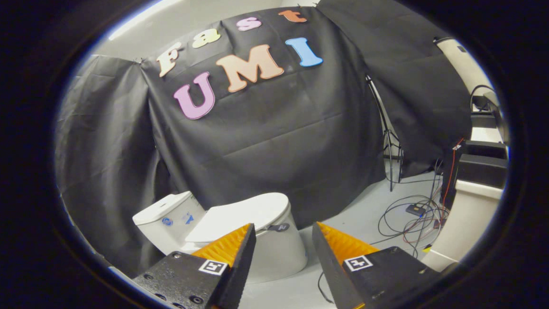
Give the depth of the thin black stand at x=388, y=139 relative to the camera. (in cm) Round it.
The depth is 82 cm.

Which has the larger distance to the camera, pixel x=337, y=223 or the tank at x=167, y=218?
Pixel x=337, y=223 is farther.

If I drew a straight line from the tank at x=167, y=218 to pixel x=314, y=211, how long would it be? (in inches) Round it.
I get 31 in.

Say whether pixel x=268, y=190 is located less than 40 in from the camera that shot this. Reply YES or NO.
YES

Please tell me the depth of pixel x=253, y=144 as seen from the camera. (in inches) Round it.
Close to 33 in.

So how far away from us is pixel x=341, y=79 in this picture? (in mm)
Roughly 724 mm from the viewpoint.

